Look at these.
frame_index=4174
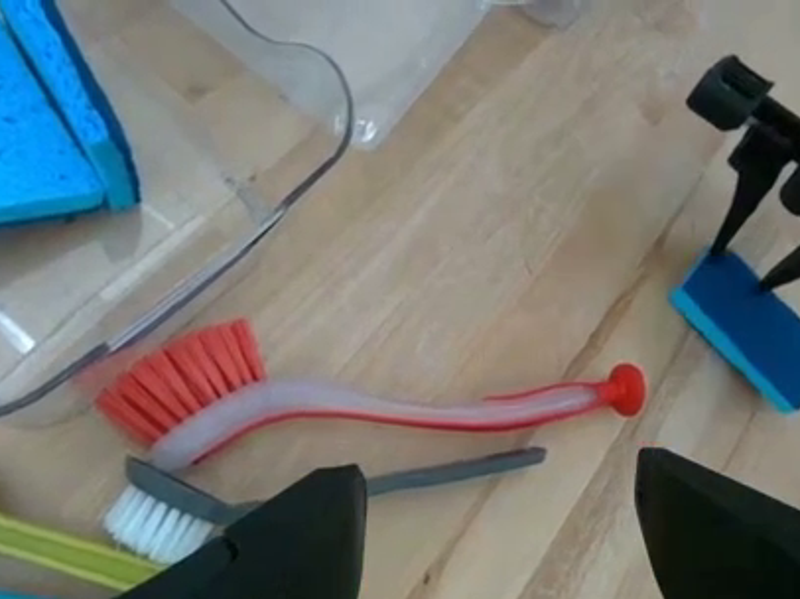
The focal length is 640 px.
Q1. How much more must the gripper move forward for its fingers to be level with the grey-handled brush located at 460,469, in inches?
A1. ~6.9 in

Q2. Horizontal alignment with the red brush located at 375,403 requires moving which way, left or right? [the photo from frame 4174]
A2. left

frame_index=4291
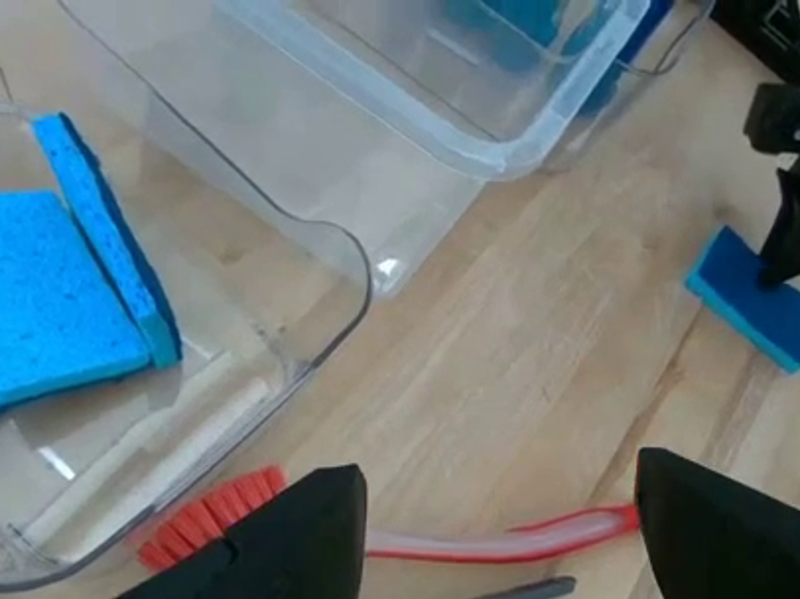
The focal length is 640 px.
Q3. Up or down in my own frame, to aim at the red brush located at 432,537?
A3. down

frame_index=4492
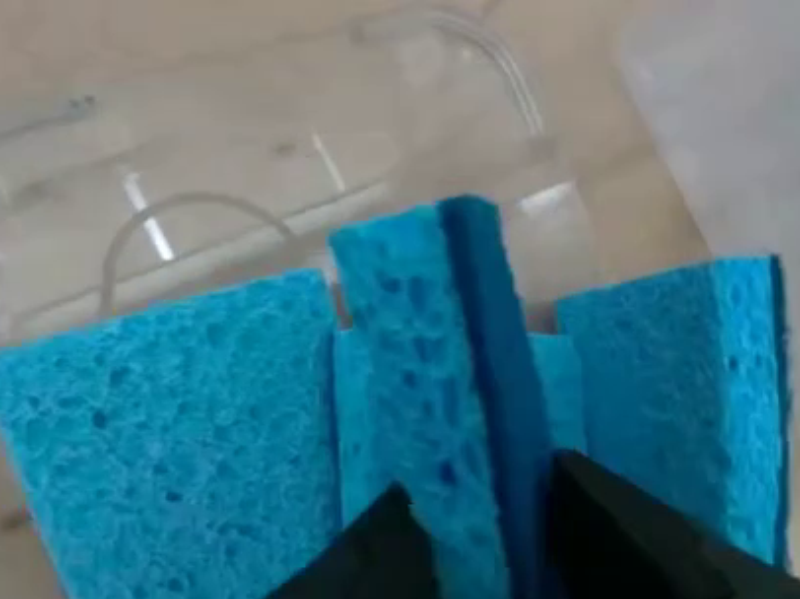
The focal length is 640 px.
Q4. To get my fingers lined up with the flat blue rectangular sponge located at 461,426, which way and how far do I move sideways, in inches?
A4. left 0.3 in

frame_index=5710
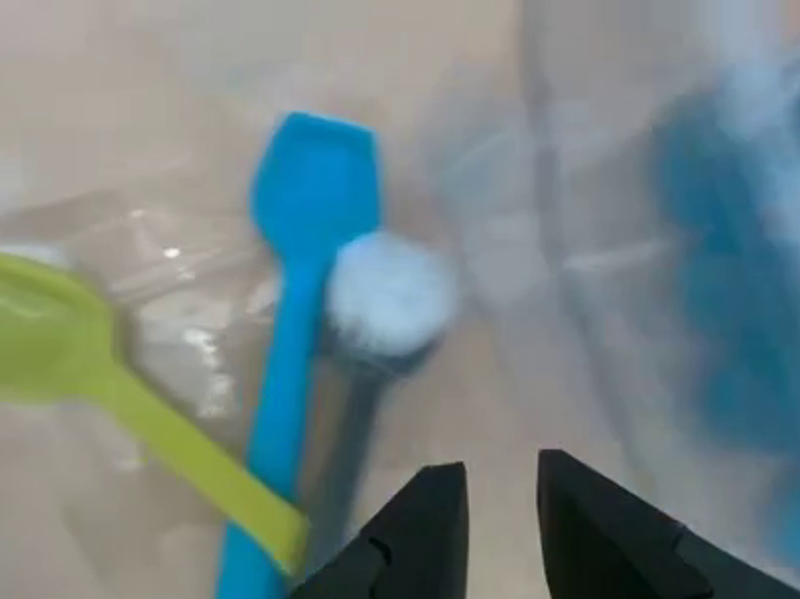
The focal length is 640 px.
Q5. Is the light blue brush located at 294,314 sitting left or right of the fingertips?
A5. left

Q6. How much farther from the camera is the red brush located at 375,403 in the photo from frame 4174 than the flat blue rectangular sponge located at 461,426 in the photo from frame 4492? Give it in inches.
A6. 8.4 in

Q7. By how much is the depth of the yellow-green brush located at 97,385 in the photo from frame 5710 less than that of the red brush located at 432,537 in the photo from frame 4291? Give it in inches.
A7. 4.7 in

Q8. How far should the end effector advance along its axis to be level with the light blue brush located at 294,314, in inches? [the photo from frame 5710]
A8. ~4.1 in

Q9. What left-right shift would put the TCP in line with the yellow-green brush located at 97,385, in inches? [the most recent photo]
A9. left 4.4 in

